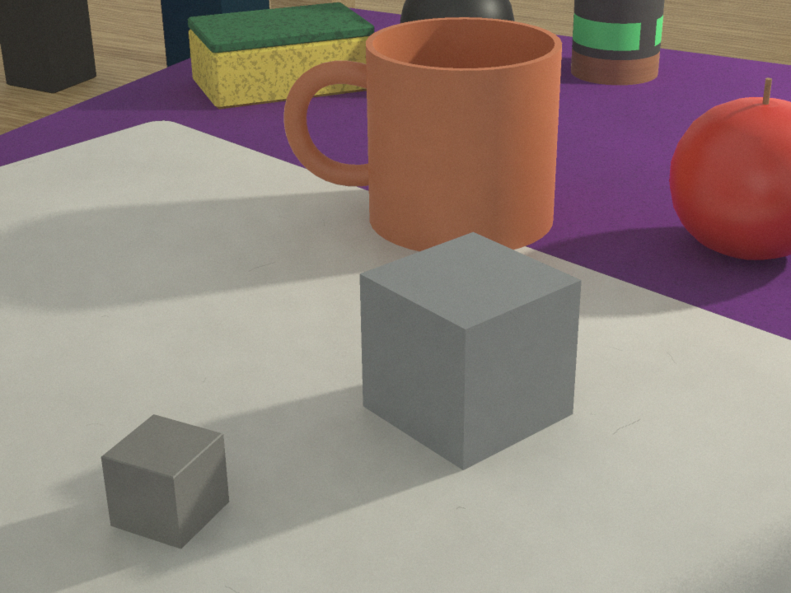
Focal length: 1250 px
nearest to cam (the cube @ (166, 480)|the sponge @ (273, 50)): cube
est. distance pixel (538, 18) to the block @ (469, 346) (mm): 3392
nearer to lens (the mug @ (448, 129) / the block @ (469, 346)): block
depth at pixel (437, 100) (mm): 494
